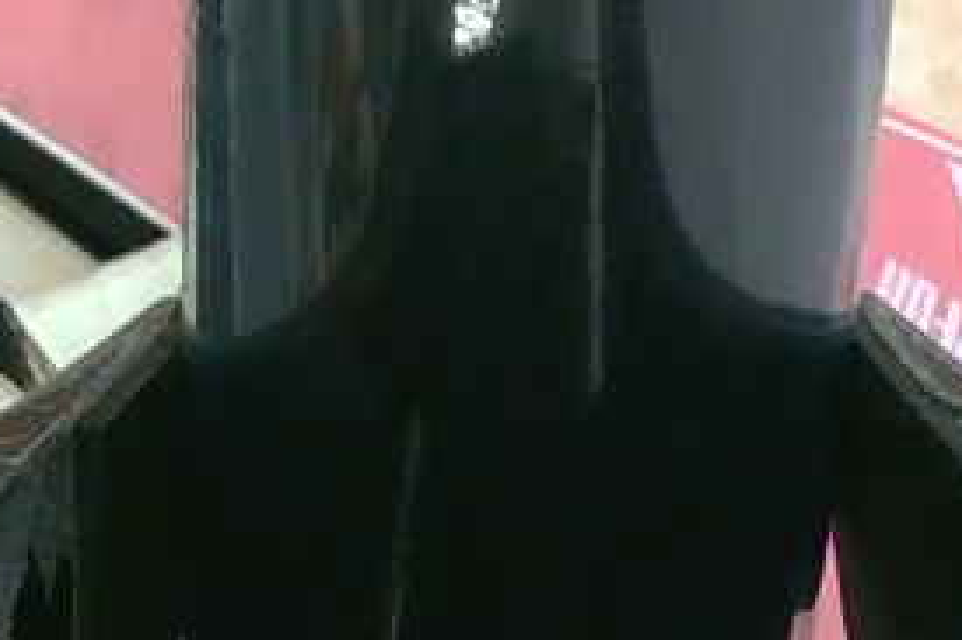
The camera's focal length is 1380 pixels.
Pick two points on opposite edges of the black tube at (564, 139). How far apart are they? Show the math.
Real size ≈ 5.6 cm
Endpoints: (190, 136), (869, 142)
Size in pixels = sqrt((869 - 190)^2 + (142 - 136)^2) = 679 px
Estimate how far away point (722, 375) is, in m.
0.110
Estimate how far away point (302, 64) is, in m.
0.102
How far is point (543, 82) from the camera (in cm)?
9.8
